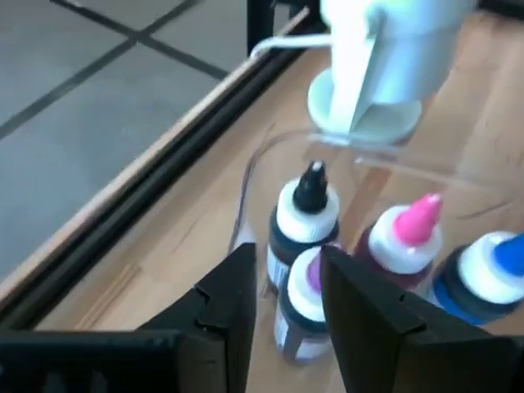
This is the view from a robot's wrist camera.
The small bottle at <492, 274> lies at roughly 14.0 centimeters from the camera.
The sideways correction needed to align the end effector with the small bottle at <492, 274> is 8.1 centimeters to the right.
